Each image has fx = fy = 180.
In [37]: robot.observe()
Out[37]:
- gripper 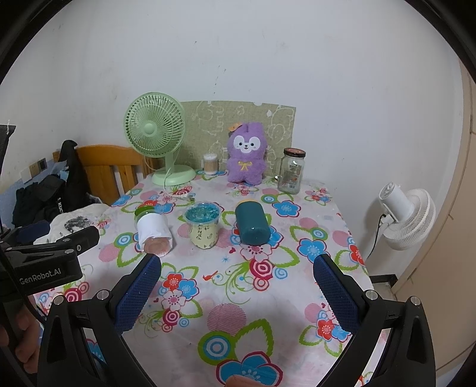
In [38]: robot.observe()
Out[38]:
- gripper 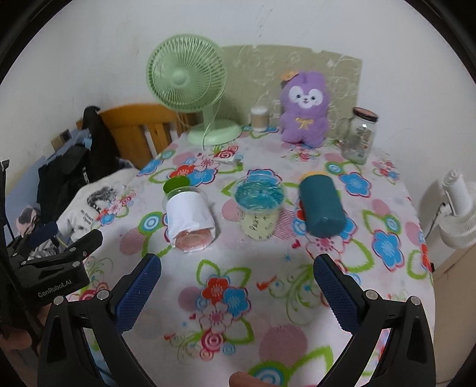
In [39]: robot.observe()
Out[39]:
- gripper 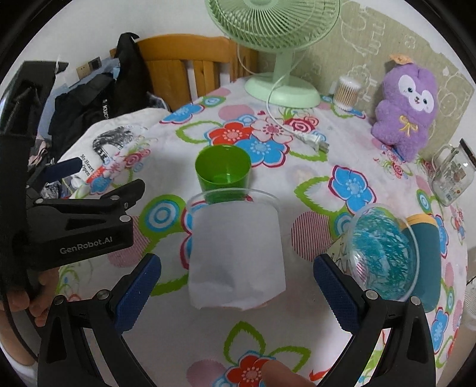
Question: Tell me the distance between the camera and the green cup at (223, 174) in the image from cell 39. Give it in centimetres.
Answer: 20.4 cm

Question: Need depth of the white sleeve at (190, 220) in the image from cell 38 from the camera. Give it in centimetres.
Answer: 23.9 cm

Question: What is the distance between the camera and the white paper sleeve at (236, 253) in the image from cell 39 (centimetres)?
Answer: 10.4 cm

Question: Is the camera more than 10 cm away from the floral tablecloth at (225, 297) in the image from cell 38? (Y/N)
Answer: Y

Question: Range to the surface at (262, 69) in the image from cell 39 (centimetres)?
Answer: 42.5 cm

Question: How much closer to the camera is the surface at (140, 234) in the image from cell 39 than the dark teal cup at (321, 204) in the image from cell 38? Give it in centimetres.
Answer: 7.8 cm

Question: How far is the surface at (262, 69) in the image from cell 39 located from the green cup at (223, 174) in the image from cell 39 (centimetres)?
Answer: 42.5 cm

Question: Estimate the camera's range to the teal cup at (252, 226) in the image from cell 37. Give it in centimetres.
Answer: 36.4 cm

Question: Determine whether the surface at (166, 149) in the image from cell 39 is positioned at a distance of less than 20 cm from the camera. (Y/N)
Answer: N

